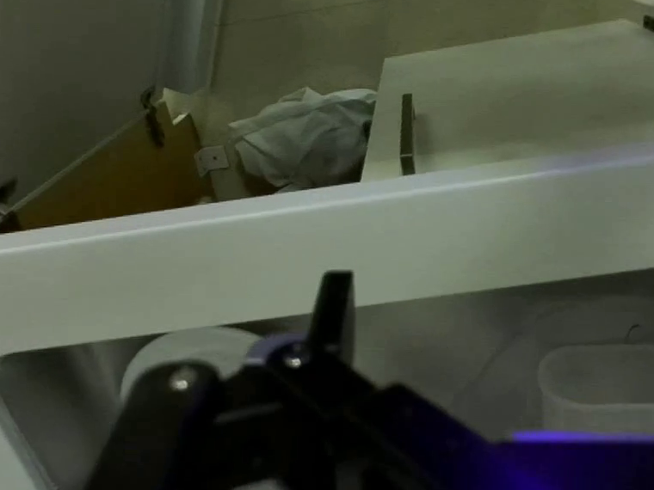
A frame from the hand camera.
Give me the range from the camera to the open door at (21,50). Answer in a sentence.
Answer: From the lens, the open door at (21,50) is about 744 millimetres away.
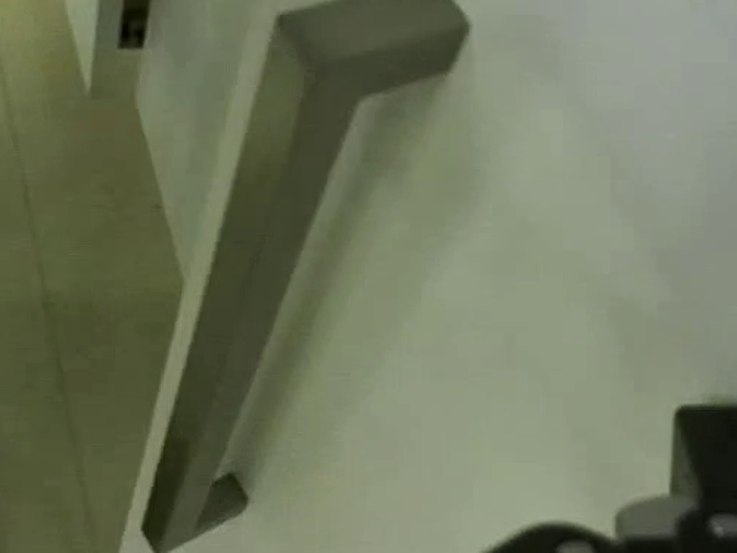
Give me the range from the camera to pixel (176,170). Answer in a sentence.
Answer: From the lens, pixel (176,170) is about 965 millimetres away.
